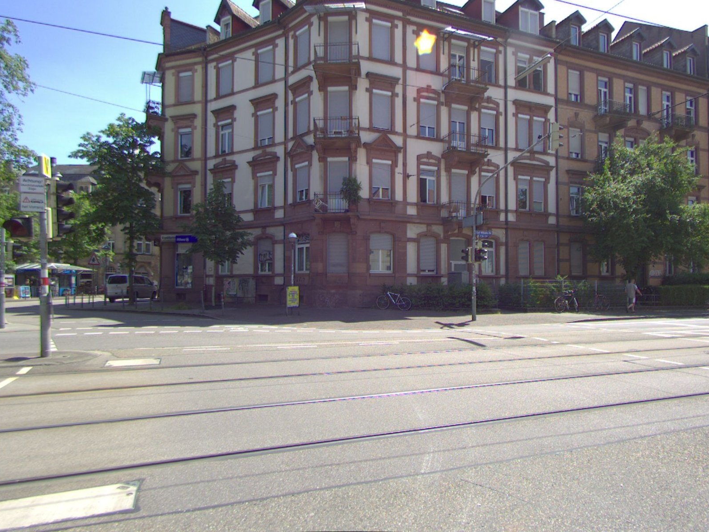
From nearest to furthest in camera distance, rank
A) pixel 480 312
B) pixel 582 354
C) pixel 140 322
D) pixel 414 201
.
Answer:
pixel 582 354 → pixel 140 322 → pixel 480 312 → pixel 414 201

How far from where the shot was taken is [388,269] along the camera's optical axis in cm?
2347

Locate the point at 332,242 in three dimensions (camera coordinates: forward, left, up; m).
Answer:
(22.85, 1.15, 1.16)

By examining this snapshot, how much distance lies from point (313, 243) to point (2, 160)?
13.5 m

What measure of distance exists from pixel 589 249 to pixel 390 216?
1120 cm

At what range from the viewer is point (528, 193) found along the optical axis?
26.8m

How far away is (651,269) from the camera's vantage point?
30768 millimetres

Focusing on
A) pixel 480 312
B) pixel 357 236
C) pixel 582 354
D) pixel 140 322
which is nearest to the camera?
pixel 582 354

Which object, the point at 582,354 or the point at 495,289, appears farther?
the point at 495,289

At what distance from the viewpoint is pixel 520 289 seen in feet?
71.3

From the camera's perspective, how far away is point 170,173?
93.6 feet

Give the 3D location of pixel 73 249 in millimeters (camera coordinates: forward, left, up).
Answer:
(46768, 30300, 1709)

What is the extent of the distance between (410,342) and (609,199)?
1757cm

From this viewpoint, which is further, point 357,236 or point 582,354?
point 357,236

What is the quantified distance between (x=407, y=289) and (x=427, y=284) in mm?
1008

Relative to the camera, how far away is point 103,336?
41.9ft

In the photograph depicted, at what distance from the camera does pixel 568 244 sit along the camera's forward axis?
2833cm

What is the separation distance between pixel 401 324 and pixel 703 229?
17.6 metres

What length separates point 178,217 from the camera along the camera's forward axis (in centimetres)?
2858

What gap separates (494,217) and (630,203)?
22.3 feet

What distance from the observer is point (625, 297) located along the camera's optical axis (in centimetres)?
2150

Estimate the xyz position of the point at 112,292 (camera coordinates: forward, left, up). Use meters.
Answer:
(31.27, 17.47, -1.85)

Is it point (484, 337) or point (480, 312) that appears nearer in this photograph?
point (484, 337)
